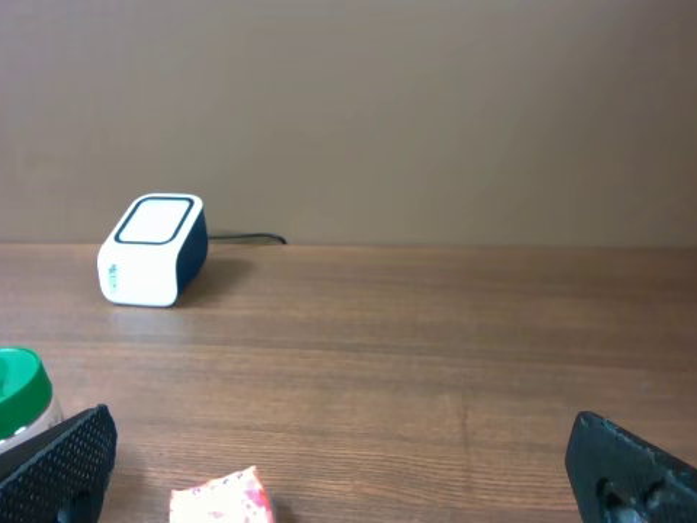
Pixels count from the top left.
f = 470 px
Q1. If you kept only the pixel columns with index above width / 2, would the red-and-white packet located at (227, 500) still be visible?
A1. No

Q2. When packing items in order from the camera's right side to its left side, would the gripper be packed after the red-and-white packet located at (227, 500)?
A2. No

